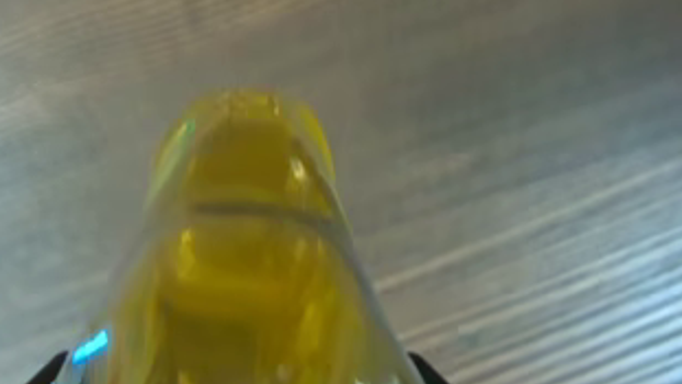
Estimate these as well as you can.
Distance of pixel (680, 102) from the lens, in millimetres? 317 millimetres.
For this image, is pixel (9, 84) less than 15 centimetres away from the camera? No.
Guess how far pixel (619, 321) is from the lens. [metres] 0.334 metres.
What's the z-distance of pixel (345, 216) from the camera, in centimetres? 30.8 centimetres.
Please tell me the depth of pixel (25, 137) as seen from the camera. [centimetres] 28.3 centimetres.
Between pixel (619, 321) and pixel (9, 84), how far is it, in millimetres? 281 millimetres.
